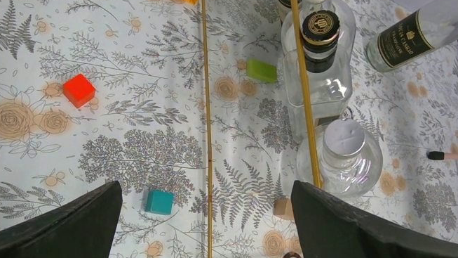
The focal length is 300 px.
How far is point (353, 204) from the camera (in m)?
0.521
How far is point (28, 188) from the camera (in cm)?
31.6
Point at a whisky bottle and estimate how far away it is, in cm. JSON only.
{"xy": [450, 17], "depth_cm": 51.7}
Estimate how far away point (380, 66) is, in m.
0.625
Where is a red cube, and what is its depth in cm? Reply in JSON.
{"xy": [78, 88], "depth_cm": 33.8}
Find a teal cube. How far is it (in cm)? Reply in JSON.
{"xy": [158, 204], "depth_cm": 34.7}
